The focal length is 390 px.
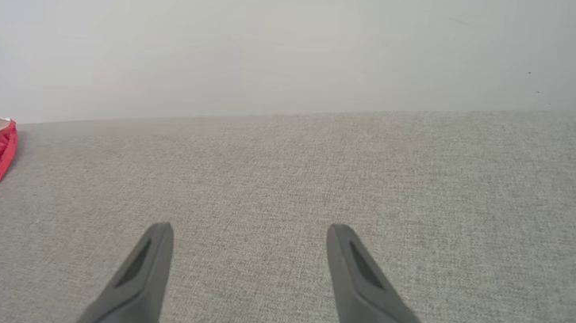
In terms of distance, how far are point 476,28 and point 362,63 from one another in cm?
12.4

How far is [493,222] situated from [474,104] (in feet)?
1.10

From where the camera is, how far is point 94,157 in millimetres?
315

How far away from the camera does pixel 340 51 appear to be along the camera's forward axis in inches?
19.29

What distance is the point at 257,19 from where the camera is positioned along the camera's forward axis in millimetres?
486

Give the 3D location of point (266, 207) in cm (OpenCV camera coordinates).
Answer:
(-1.3, 2.6, 22.5)

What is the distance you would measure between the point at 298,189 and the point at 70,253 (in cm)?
13.8

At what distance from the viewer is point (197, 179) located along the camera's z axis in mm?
262

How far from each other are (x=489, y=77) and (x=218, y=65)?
32.9 cm

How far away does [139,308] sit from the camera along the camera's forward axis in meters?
0.08

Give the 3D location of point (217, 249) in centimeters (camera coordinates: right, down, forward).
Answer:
(-3.7, 4.6, 20.2)

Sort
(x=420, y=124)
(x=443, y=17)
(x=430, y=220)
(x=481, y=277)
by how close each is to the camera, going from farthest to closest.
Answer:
1. (x=443, y=17)
2. (x=420, y=124)
3. (x=430, y=220)
4. (x=481, y=277)

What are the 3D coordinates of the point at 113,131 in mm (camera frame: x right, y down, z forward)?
(-167, -28, 360)

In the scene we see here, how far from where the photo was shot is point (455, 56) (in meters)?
0.47

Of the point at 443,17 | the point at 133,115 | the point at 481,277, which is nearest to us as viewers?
the point at 481,277

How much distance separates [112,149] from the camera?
0.33 metres

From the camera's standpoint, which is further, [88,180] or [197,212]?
[88,180]

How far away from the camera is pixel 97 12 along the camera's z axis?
519 millimetres

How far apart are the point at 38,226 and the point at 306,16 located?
0.37 meters

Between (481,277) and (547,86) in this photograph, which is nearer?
(481,277)

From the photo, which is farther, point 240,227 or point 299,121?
point 299,121

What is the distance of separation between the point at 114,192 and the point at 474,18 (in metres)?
0.41

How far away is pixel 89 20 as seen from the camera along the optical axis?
1.740 feet
